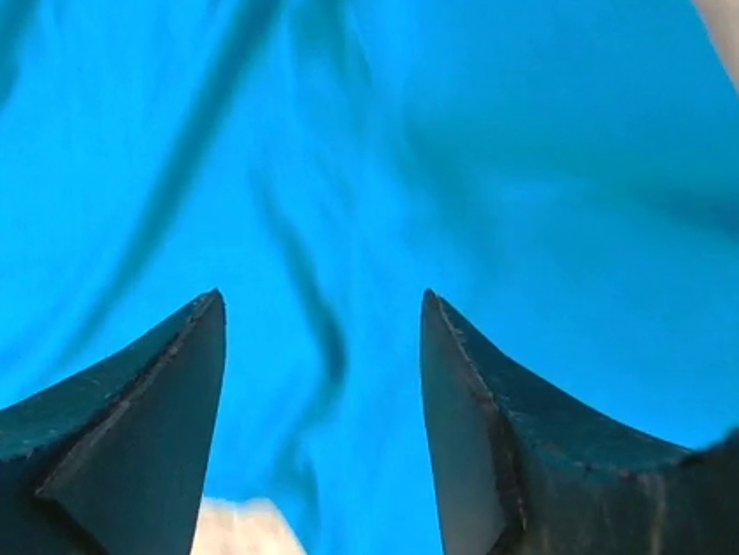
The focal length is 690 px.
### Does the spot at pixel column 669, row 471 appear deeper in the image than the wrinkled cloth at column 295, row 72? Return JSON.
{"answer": false}

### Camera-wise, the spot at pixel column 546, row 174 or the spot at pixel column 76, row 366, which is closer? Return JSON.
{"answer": "spot at pixel column 546, row 174"}

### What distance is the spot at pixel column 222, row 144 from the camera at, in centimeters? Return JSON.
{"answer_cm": 23.4}

